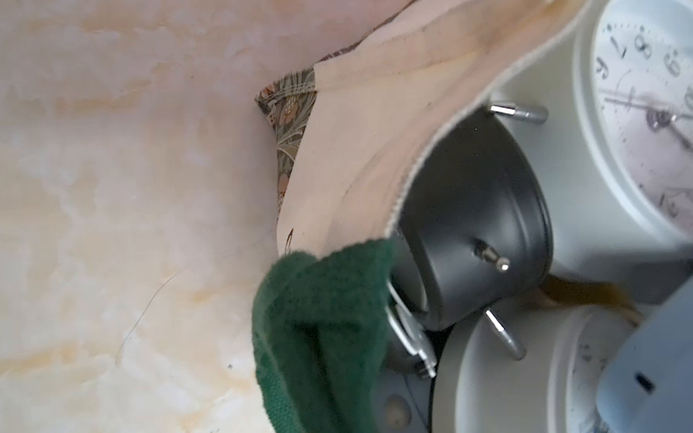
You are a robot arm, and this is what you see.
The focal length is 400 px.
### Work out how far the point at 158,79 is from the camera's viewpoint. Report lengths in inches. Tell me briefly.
Measured from the camera, the point at 158,79 is 10.4 in away.

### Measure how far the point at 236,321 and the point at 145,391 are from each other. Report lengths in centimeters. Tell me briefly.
Measured point to point, the point at 236,321 and the point at 145,391 are 6.4 cm apart.

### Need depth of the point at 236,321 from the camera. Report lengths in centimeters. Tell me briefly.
From the lens, the point at 236,321 is about 26.7 cm away.

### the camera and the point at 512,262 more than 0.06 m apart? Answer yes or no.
yes

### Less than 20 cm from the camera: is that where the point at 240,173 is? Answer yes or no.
no

